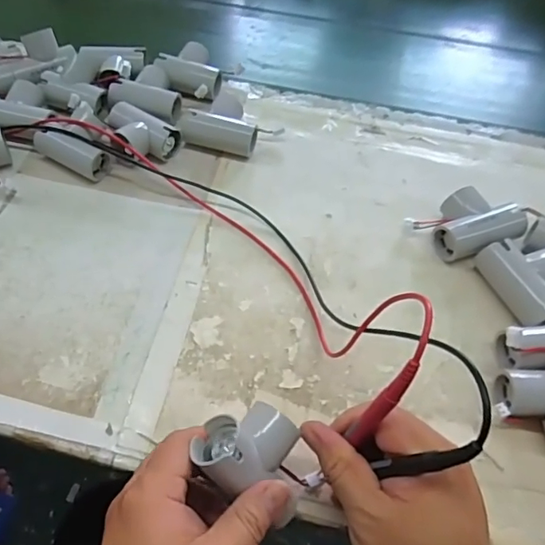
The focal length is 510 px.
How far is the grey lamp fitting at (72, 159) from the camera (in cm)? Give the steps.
Edge pixels: (36, 132), (107, 171)
Actual size ≈ 8.1 cm
Size in the image = √((107 − 36)² + (171 − 132)²) = 81 px
Distance from the camera = focal length × actual size ÷ size in the image = 510 × 8.1 ÷ 81 = 51.0 cm
